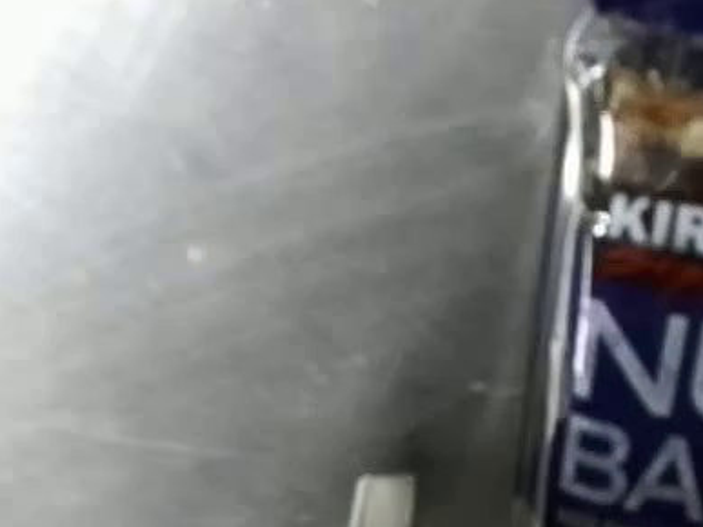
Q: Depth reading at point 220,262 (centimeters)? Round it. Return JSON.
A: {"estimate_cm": 16}
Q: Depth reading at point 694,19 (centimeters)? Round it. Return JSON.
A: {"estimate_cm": 12}
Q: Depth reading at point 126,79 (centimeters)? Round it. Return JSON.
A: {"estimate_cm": 15}
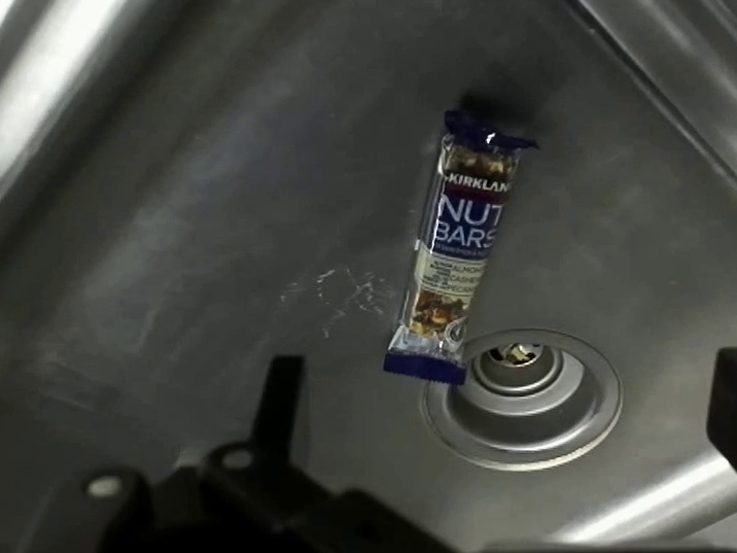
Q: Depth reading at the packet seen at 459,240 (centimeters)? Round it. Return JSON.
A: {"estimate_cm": 35}
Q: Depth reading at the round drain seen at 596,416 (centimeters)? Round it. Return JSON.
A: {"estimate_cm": 45}
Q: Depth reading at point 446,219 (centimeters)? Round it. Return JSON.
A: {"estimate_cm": 35}
